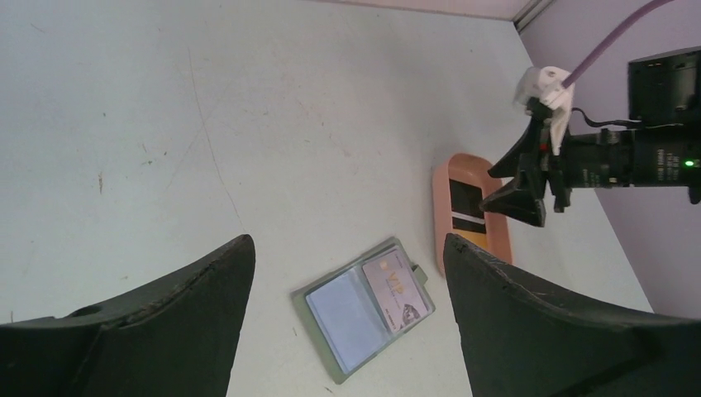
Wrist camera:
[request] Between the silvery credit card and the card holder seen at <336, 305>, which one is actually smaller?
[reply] The silvery credit card.
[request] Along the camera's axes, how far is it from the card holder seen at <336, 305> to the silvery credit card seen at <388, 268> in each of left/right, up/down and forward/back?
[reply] Right 6.2 cm / up 3.5 cm / forward 3.6 cm.
